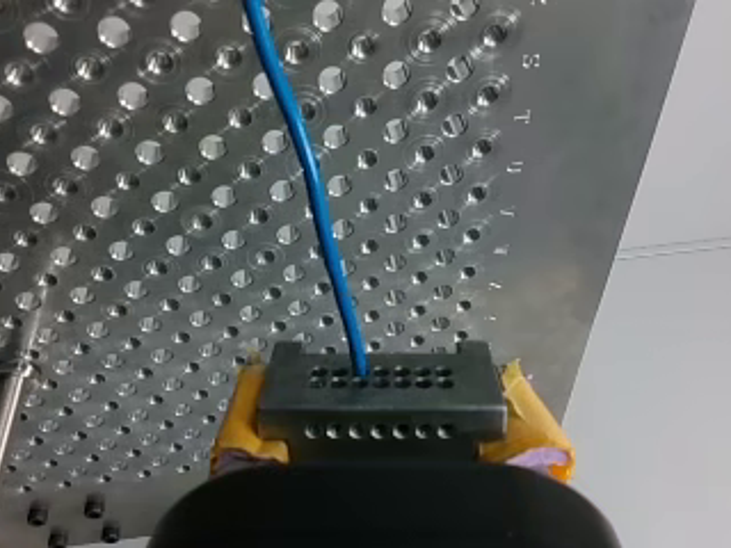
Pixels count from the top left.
1. From where the camera is, is pixel <186, 403> the more distant one compared to pixel <485, 252>? Reply YES or NO.
YES
2. Give me the range from the camera to pixel <654, 28>. Use m. Digits only.
0.22
3. Need depth of pixel <23, 318> from the camera. Use m. Digits only.
0.27
4. In the actual world, pixel <55, 28> is how far from pixel <654, 28>? Use m. Digits only.
0.18
